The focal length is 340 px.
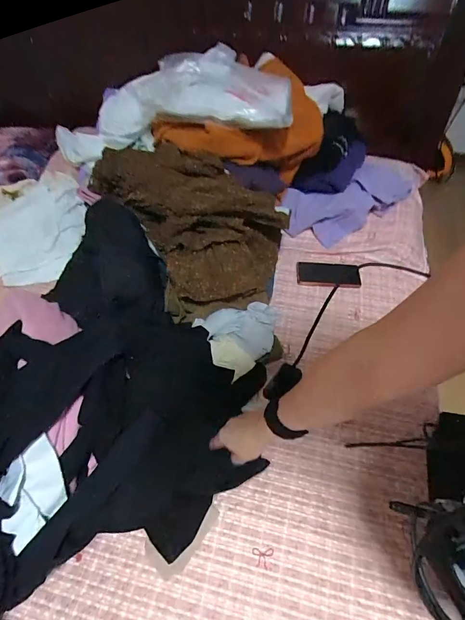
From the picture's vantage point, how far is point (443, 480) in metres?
0.54

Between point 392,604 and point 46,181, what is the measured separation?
3.951 ft

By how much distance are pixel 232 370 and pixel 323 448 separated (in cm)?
22.2

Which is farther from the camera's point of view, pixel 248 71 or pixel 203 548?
pixel 248 71

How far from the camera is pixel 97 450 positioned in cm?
52.5

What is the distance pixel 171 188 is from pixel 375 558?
736 mm

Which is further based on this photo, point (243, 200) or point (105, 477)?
point (243, 200)

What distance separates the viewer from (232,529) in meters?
0.56

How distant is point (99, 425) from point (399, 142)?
1.35 metres

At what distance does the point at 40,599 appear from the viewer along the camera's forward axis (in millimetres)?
507

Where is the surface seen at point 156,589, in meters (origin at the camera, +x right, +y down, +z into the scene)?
(-0.115, 0.425, 0.512)

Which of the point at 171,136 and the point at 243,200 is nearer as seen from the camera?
the point at 243,200

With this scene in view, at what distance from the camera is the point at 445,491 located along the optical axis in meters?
0.54

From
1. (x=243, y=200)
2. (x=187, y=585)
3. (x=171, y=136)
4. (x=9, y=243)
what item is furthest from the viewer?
(x=9, y=243)

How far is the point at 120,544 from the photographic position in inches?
21.43

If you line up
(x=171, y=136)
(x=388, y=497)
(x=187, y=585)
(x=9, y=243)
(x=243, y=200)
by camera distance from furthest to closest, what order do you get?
(x=9, y=243) → (x=171, y=136) → (x=243, y=200) → (x=388, y=497) → (x=187, y=585)

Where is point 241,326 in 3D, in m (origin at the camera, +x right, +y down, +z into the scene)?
(0.019, 0.035, 0.726)

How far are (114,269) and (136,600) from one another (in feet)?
1.88

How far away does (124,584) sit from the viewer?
0.52m

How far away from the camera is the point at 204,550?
541 millimetres

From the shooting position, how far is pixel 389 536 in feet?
1.80

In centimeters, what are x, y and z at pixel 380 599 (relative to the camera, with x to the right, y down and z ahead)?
(22.2, 43.3, 50.3)

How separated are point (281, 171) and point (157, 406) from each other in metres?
0.64
